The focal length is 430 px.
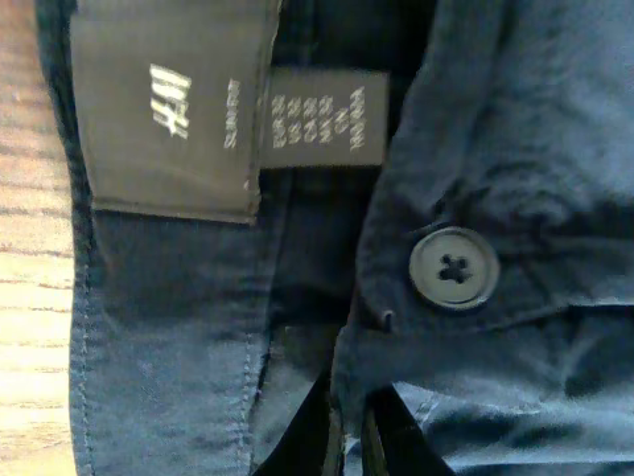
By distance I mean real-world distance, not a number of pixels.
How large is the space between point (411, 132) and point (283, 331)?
4.9 cm

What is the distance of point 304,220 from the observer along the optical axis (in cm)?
8.9

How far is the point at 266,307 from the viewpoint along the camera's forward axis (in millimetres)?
92

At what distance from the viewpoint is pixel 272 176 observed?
0.09 m

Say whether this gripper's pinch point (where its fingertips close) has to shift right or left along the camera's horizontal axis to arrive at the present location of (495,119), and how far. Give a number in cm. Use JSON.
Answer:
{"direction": "right", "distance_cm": 2.9}

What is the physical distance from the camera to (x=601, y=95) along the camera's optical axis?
0.09 m

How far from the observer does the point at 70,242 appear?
8.8cm

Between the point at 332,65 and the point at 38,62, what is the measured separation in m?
0.05

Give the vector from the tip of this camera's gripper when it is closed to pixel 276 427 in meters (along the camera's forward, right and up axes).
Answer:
(0.004, -0.016, -0.009)

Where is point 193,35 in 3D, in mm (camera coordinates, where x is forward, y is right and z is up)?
(73, -20, 34)

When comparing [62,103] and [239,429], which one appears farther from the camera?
[239,429]

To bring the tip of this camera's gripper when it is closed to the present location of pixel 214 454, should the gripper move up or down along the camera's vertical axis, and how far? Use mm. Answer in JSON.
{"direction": "down", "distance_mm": 18}

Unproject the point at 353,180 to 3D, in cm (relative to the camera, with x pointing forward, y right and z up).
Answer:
(8.8, 0.8, 1.2)

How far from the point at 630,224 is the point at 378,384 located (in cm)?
7.2

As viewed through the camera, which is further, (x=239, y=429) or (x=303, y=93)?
(x=239, y=429)

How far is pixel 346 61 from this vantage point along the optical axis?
80 mm

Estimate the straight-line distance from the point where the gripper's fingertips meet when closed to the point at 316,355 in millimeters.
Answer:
12

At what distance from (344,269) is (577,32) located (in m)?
0.07

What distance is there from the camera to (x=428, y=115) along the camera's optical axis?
0.08 meters

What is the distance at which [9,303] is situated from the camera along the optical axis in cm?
9.2

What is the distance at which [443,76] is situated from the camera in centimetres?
8.1

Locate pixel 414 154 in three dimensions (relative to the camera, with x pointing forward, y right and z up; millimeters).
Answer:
(85, 20, 17)

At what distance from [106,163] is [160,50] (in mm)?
22

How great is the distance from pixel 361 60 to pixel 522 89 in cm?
3.4
